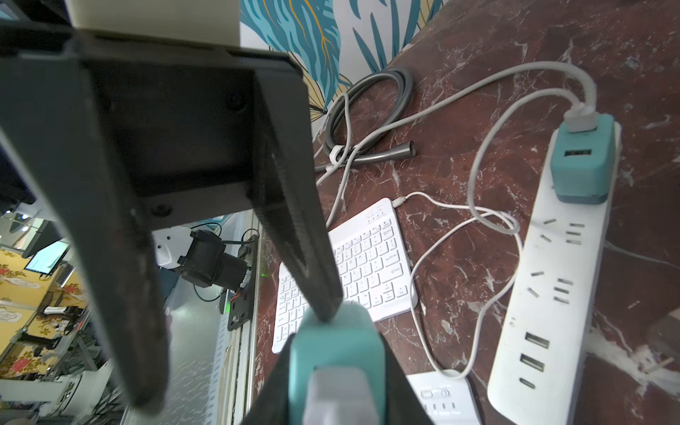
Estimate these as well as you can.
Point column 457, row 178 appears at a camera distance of 29 cm.
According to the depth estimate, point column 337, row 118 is 56 cm from the camera.
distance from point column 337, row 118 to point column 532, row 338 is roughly 50 cm
